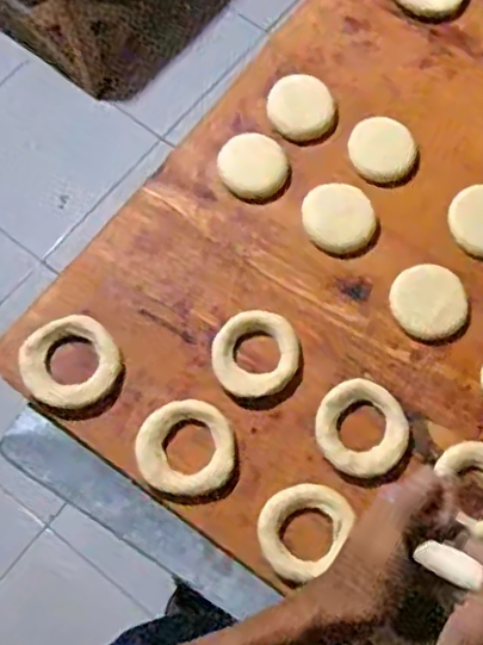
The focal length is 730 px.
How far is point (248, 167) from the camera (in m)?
0.618
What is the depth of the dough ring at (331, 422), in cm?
55.4
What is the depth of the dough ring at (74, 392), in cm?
55.9
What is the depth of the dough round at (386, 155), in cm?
63.3
